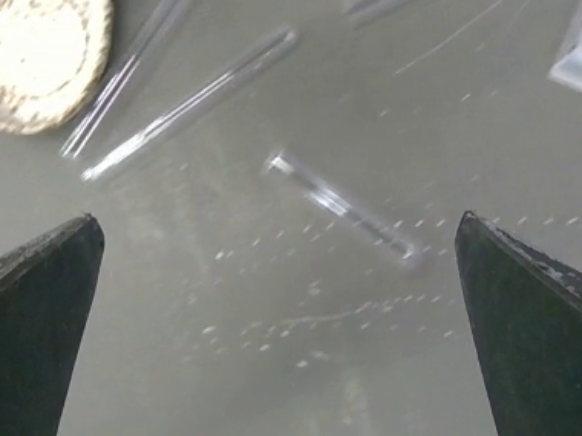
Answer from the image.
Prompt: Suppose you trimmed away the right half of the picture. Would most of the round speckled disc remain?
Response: Yes.

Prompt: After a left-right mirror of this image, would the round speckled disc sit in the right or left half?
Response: Right.

